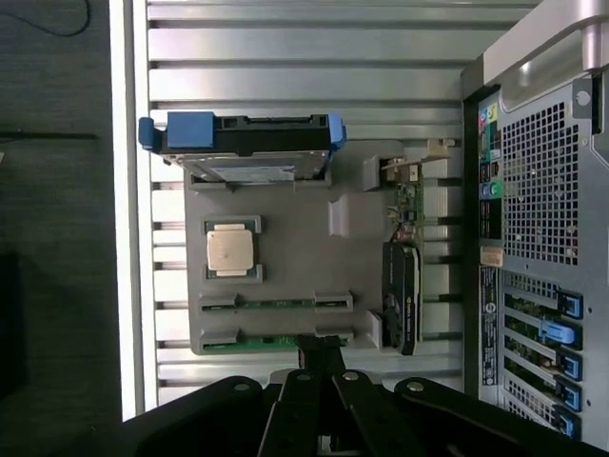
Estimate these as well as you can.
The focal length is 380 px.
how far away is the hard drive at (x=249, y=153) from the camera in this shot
Maybe 8.7 in.
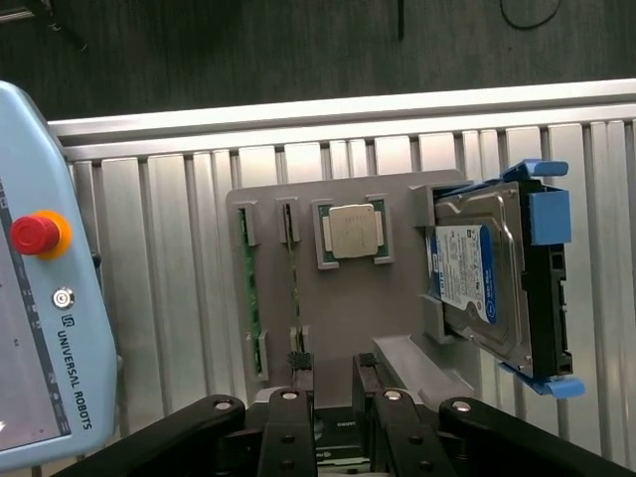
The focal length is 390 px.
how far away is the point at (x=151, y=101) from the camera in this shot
Maybe 45.7 in.
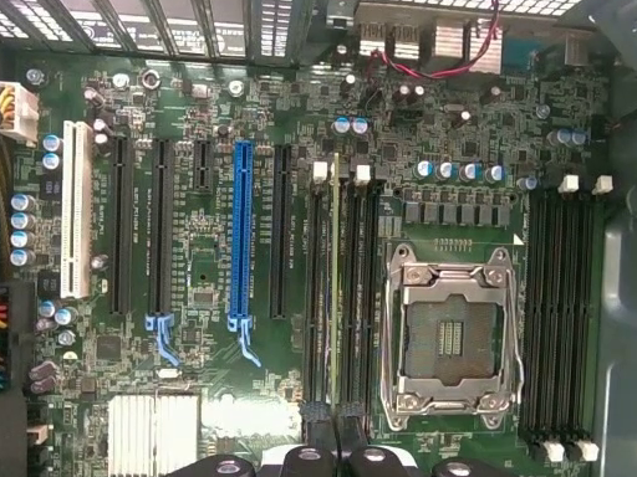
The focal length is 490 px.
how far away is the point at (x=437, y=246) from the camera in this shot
Maybe 10.7 in.
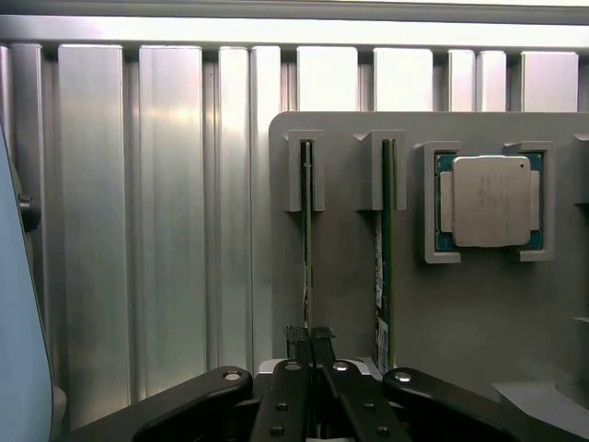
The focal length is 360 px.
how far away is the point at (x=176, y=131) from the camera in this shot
Maybe 7.4 in.
